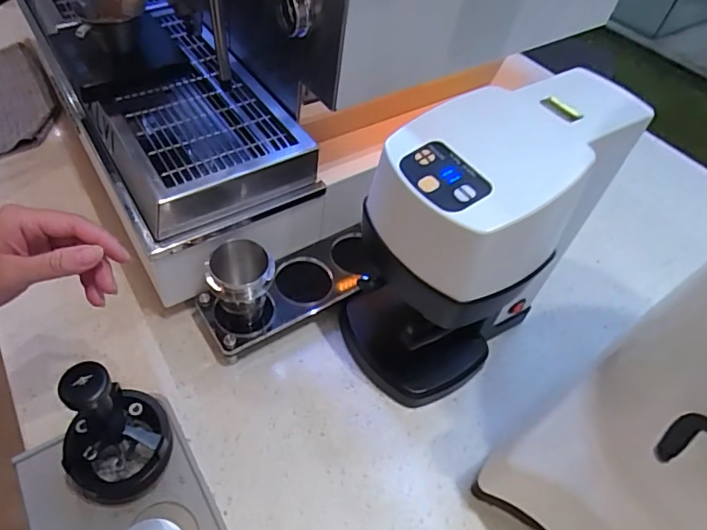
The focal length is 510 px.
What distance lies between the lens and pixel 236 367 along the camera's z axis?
51.8cm

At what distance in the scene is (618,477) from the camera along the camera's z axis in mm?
419

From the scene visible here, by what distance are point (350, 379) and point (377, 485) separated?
4.05 inches

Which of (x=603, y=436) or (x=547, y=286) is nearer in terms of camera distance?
(x=603, y=436)

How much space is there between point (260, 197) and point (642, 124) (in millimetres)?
325

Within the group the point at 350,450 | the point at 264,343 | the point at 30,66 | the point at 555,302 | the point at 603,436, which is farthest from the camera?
the point at 30,66

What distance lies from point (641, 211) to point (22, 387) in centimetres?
79.5

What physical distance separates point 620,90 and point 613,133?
0.048 metres

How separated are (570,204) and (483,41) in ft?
0.748

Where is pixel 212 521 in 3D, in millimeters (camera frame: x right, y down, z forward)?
(-121, 219, 427)

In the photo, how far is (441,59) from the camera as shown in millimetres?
516

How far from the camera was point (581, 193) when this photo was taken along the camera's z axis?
1.265 feet

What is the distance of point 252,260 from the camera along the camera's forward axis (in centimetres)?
49.2

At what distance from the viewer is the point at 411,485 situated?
472 millimetres

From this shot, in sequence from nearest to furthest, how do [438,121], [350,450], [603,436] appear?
[438,121]
[603,436]
[350,450]

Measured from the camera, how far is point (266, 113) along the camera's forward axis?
1.702ft

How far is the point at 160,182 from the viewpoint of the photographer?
44.2 centimetres

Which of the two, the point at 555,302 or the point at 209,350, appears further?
the point at 555,302

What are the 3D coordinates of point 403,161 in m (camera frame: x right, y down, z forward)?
(0.034, -0.074, 0.370)

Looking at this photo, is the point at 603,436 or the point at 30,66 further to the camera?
the point at 30,66

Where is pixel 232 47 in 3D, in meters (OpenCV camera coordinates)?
(-0.151, -0.270, 0.609)

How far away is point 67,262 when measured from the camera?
0.292 metres

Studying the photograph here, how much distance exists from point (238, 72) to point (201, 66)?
0.174 feet
